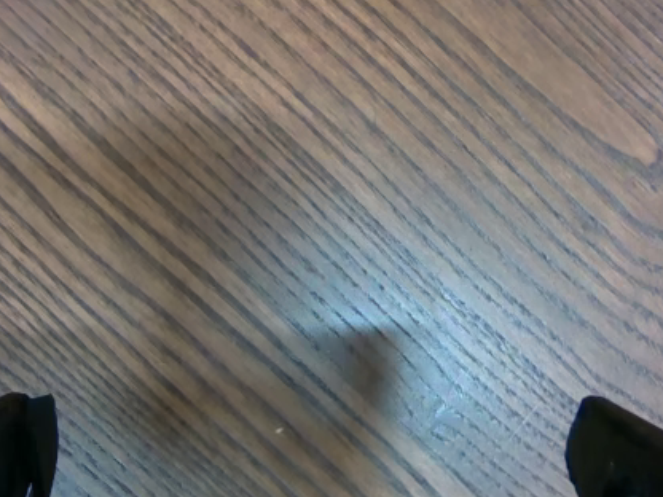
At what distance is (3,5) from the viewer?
0.143 m

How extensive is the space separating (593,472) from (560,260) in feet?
0.288

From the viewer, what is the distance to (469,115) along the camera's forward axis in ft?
0.543

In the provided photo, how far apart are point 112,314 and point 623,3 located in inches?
7.62

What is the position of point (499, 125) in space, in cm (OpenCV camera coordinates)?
(5.3, -3.9, 16.7)

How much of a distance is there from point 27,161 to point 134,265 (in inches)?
1.66

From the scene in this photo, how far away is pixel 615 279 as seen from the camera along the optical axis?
16.9 centimetres

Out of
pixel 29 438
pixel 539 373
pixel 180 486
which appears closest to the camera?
pixel 29 438

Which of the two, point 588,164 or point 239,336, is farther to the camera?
point 588,164

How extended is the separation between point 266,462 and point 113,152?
98 millimetres

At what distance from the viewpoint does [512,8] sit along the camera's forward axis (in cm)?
17.2

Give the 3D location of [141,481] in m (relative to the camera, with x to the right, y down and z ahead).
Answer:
(-0.052, 0.063, 0.137)

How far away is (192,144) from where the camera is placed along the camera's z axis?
14.9 centimetres

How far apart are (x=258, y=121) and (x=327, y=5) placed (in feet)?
0.144

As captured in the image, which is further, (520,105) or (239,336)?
(520,105)

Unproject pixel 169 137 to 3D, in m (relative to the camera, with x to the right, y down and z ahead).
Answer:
(-0.047, -0.032, 0.148)

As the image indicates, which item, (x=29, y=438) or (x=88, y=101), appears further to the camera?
(x=88, y=101)

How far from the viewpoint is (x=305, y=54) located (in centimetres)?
15.8

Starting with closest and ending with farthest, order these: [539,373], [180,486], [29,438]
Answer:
[29,438]
[180,486]
[539,373]

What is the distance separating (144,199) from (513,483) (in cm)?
13.6

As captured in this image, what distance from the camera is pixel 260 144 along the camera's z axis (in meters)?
0.152

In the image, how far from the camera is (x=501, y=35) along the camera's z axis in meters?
0.171

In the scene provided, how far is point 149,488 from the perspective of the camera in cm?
13.7
